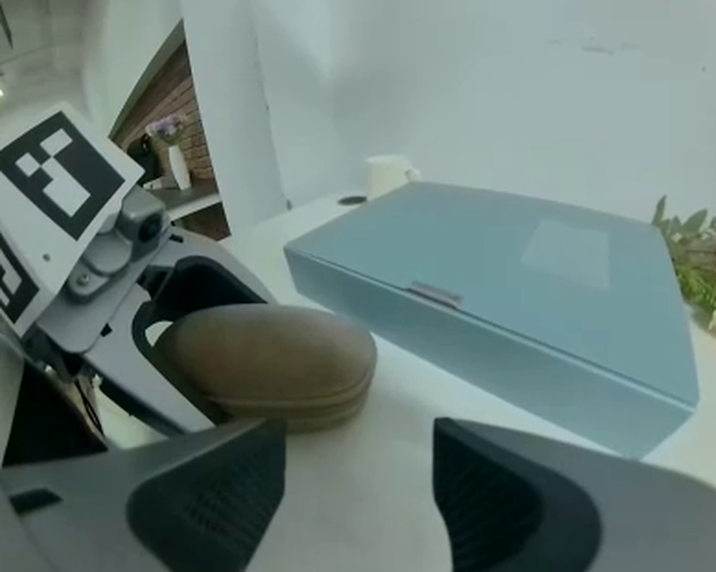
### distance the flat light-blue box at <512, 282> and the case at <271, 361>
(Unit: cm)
Around 15.8cm, point to point.

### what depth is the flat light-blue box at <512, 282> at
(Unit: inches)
That's 6.8in.

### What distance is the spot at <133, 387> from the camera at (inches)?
Depth: 4.2in.

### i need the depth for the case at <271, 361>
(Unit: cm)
13.6cm, roughly.

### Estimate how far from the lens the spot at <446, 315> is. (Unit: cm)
The depth is 16.7cm.

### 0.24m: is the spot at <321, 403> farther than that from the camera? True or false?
false

